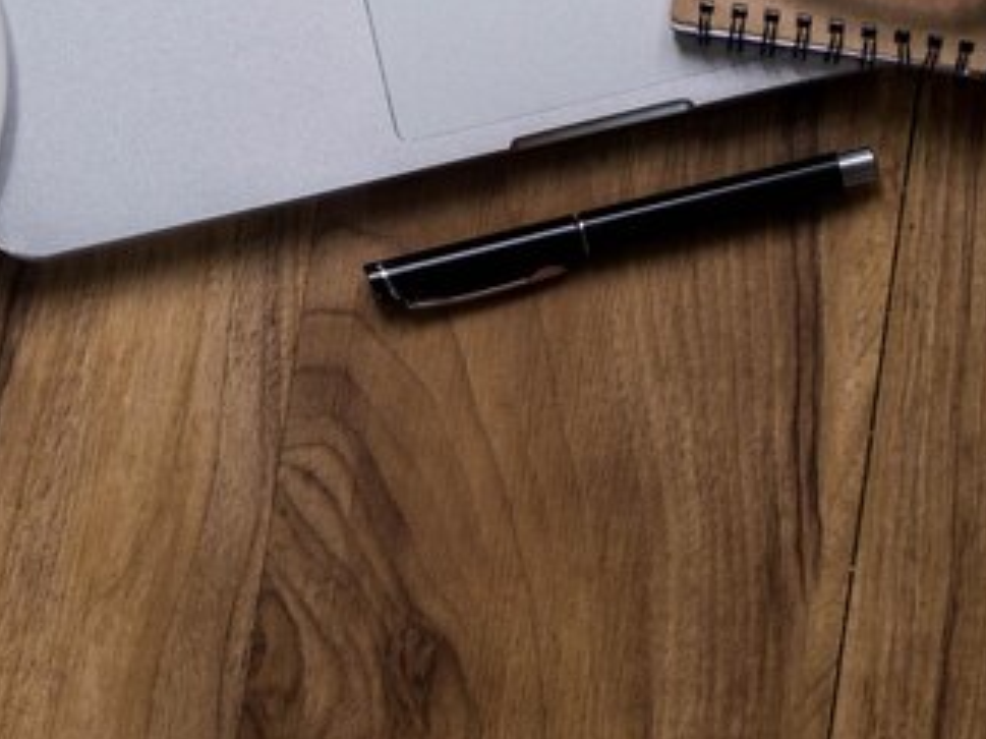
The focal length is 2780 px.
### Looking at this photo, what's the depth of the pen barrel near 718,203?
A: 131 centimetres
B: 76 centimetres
B: 76 centimetres

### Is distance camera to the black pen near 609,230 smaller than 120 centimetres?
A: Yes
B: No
A: Yes

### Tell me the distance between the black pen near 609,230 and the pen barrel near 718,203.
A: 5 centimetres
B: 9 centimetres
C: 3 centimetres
C: 3 centimetres

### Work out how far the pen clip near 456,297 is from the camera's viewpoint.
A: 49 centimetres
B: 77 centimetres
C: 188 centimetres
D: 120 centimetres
B: 77 centimetres

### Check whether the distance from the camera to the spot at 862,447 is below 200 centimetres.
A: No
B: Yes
B: Yes

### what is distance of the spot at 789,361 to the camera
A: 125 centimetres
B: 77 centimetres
B: 77 centimetres

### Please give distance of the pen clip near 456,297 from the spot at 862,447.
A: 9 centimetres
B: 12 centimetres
B: 12 centimetres

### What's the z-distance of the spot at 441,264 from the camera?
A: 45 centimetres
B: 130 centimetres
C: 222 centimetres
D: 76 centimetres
D: 76 centimetres

